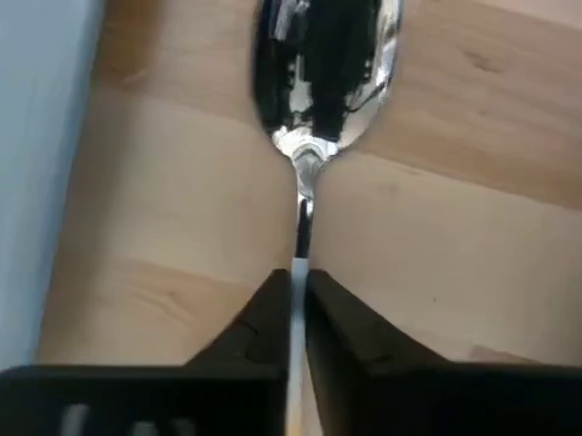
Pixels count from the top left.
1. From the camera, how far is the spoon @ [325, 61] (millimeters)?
102
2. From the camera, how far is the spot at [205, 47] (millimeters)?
104
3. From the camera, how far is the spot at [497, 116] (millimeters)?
111
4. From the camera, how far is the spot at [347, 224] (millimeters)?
112
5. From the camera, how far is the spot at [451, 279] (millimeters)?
115
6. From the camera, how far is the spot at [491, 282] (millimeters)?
116
